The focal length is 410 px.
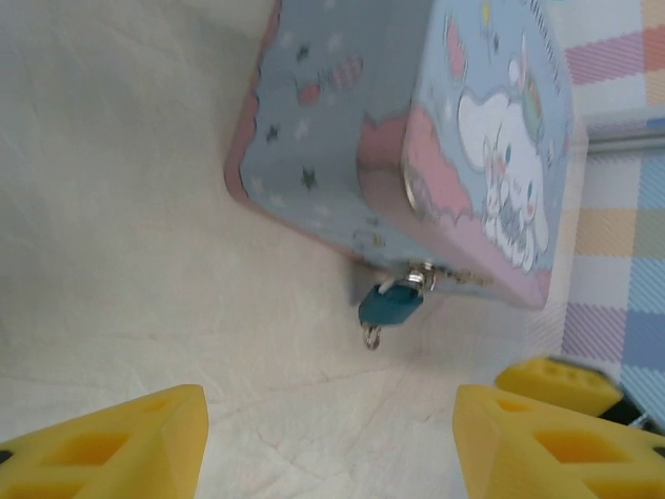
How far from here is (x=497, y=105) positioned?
146mm

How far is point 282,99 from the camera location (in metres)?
0.139

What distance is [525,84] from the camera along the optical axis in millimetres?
168

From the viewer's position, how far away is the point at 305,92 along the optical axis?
132 millimetres

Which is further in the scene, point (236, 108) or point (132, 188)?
point (236, 108)

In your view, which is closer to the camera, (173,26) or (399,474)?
(173,26)

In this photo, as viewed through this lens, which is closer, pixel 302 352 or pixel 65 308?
pixel 65 308

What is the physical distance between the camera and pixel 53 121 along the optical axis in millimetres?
107

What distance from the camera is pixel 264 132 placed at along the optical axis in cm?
13.9

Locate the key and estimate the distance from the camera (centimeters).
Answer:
(371, 336), 23.0 centimeters

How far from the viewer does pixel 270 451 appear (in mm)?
176

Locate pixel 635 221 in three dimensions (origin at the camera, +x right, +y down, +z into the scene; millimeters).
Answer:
(514, -47, 700)

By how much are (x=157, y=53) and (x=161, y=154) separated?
31mm

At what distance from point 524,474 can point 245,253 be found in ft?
0.393

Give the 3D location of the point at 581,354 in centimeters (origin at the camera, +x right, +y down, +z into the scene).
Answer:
(41.4, 17.5, 68.6)

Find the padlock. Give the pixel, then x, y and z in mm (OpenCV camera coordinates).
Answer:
[389, 305], at (27, 27, 196)

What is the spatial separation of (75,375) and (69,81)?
0.081 meters

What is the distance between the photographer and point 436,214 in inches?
4.56
